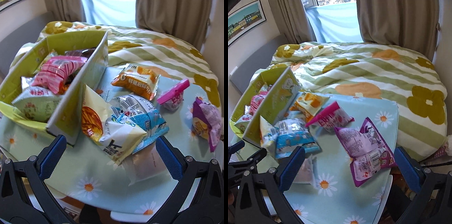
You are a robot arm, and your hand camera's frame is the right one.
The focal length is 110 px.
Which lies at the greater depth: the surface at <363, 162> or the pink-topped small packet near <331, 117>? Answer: The pink-topped small packet near <331, 117>
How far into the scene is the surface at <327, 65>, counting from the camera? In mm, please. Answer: 836 mm
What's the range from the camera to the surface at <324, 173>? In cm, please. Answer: 23.2 cm
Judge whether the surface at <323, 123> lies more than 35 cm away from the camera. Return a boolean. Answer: False
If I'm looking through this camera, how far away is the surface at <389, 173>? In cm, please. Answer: 19.5 cm
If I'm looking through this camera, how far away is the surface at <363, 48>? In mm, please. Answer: 845 mm
